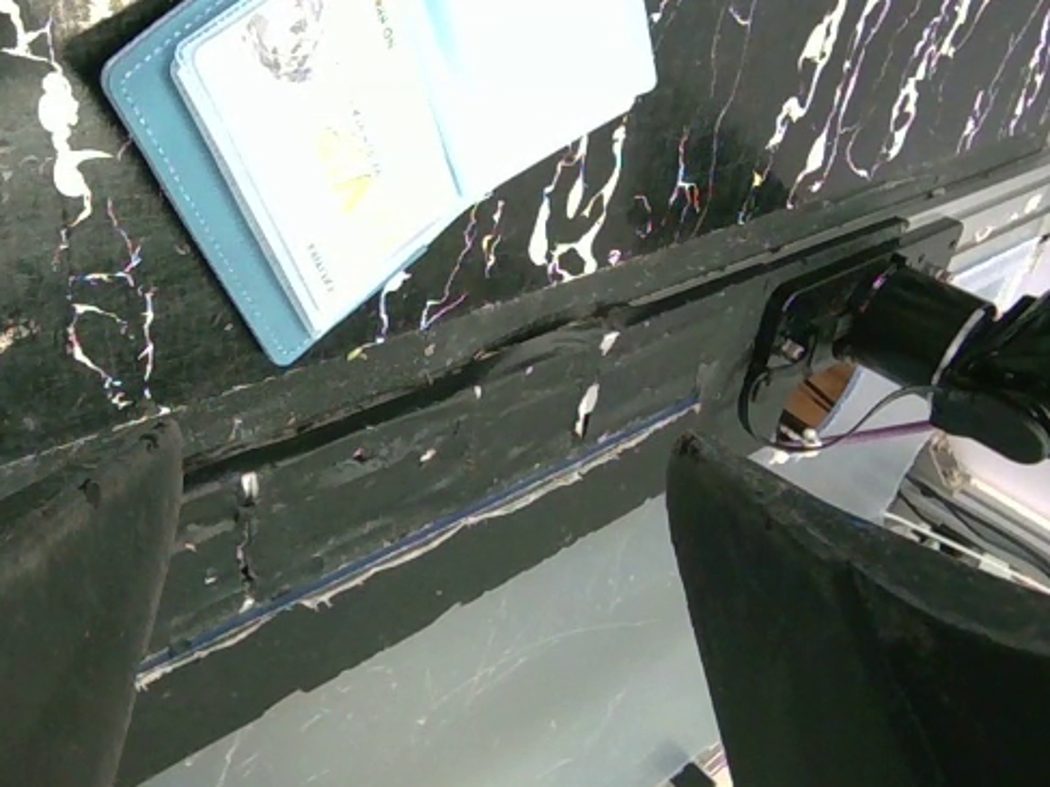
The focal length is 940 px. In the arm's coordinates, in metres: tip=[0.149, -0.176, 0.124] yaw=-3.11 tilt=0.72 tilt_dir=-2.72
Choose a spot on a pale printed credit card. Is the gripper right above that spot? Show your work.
Pale printed credit card: at (320, 123)
Spot straight below the gripper: (125, 193)
Offset right in the picture ≈ 0.048 m
Offset up in the picture ≈ 0.008 m
Picture right, in the arm's axes = (cos(yaw), sin(yaw)) = (cos(-3.11), sin(-3.11)) = (-1.000, -0.032)
Picture up, in the arm's axes = (-sin(yaw), cos(yaw)) = (0.032, -1.000)
Move = offset right × picture right + offset up × picture up = 0.048 × (-1.000, -0.032) + 0.008 × (0.032, -1.000) = (-0.048, -0.010) m
New position = tip + move = (0.149, -0.176) + (-0.048, -0.010) = (0.101, -0.186) m
Length of the move = √((-0.048)² + (-0.010)²) = 0.049 m
Lined up (within 0.02 m)? 0.049 ≥ 0.02, so no
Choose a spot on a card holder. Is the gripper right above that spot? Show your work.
Card holder: at (415, 44)
Spot straight below the gripper: (125, 193)
Offset right in the picture ≈ 0.079 m
Offset up in the picture ≈ 0.023 m
Picture right, in the arm's axes = (cos(yaw), sin(yaw)) = (cos(-3.11), sin(-3.11)) = (-1.000, -0.032)
Picture up, in the arm's axes = (-sin(yaw), cos(yaw)) = (0.032, -1.000)
Move = offset right × picture right + offset up × picture up = 0.079 × (-1.000, -0.032) + 0.023 × (0.032, -1.000) = (-0.078, -0.026) m
New position = tip + move = (0.149, -0.176) + (-0.078, -0.026) = (0.071, -0.202) m
Length of the move = √((-0.078)² + (-0.026)²) = 0.082 m
Lined up (within 0.02 m)? 0.082 ≥ 0.02, so no
